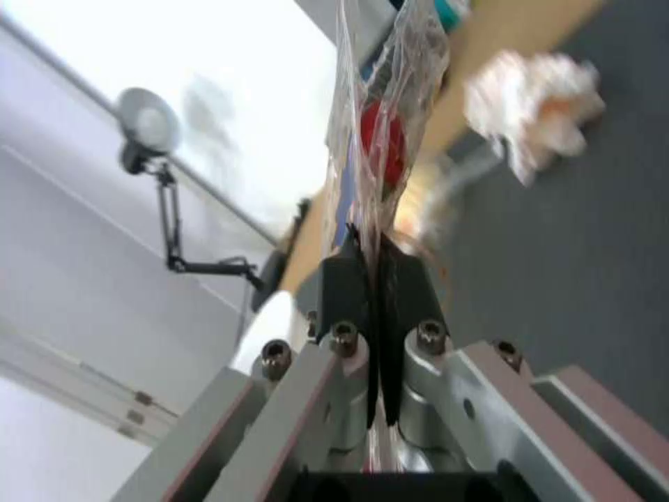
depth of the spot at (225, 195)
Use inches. 40.9 inches or so.
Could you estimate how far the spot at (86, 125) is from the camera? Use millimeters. Roughly 961 millimeters from the viewpoint.
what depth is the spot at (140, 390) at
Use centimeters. About 99.9 centimeters.
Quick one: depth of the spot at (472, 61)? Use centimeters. The camera is 49.6 centimeters from the spot at (472, 61).
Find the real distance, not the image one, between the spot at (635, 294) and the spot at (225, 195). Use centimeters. roughly 99.5 centimeters
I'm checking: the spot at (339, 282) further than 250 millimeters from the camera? no
